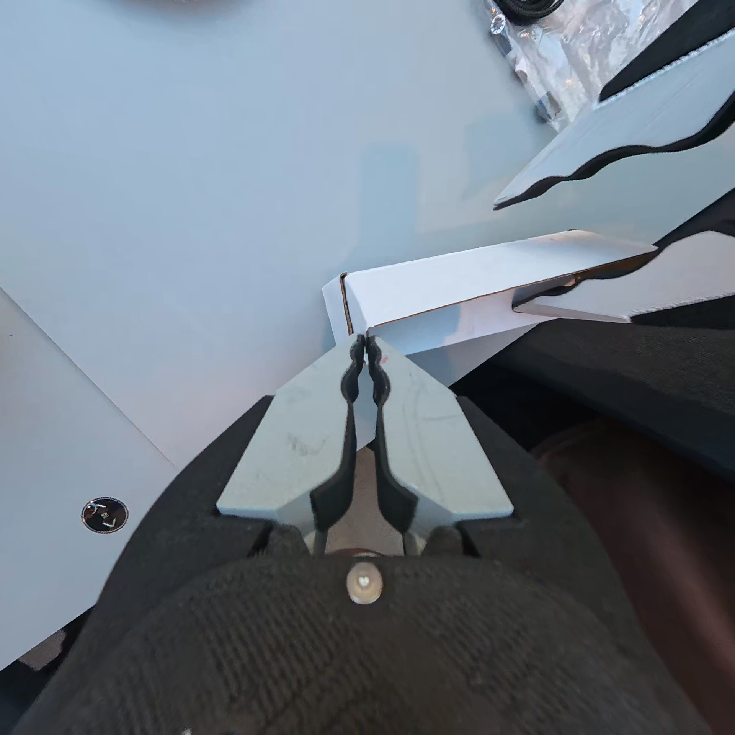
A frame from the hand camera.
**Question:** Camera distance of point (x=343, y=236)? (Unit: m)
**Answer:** 0.262

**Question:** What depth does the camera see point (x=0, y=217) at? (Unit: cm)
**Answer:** 21.1

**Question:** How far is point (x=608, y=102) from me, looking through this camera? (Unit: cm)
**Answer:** 12.0

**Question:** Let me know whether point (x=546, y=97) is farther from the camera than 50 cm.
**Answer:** no

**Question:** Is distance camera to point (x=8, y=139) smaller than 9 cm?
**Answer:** no

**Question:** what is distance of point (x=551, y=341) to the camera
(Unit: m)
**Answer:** 0.309

